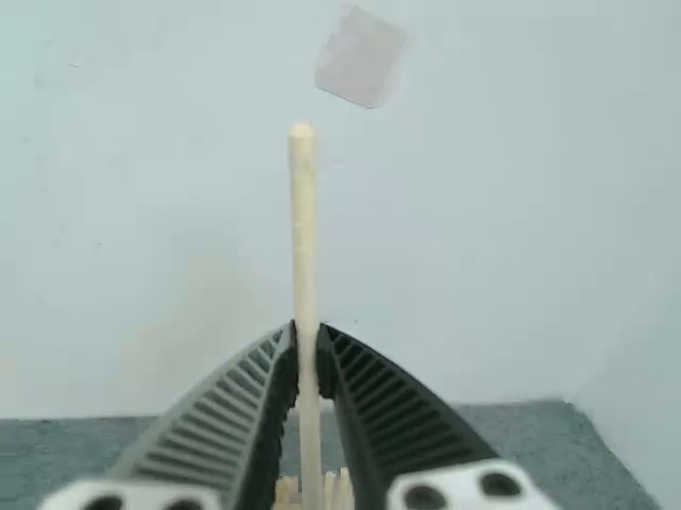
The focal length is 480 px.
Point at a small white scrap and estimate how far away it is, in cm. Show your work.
Pixel: (358, 63)
Edge pixels: (327, 42), (394, 72)
Apparent size = √((394 - 327)² + (72 - 42)²) = 73 px
Actual size ≈ 5.6 cm
Distance = focal length × actual size / apparent size = 480 × 5.6 / 73 = 36.8 cm
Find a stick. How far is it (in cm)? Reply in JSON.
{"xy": [301, 137], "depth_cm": 11.5}
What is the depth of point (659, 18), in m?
0.41
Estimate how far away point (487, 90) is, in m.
0.40
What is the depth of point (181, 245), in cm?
36.7
